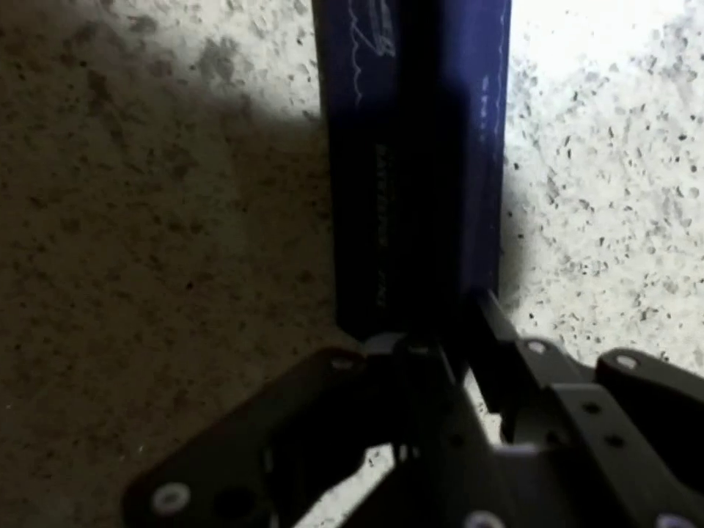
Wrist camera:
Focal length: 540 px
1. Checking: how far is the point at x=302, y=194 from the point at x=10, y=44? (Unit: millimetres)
About 110 mm, straight-line.
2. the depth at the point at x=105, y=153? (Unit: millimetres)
Around 194 mm.
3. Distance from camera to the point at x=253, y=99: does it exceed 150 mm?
yes
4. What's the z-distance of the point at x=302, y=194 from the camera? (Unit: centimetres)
Estimated at 20.3 cm.
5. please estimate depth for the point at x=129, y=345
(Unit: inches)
Somewhere near 8.8 in.
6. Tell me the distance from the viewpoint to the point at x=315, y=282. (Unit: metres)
Looks like 0.216 m.
